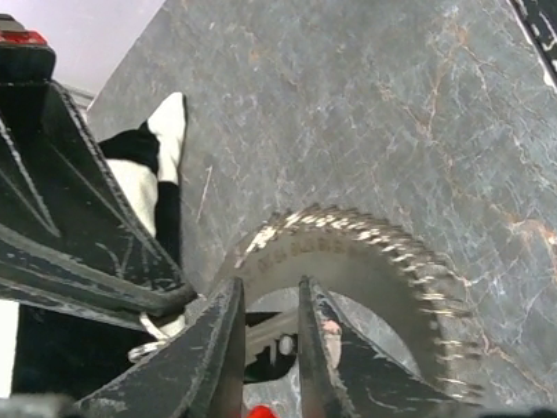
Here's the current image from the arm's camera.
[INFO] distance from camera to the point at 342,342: 10.1 cm
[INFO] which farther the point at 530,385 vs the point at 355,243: the point at 530,385
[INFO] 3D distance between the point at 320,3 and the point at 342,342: 56.1 cm
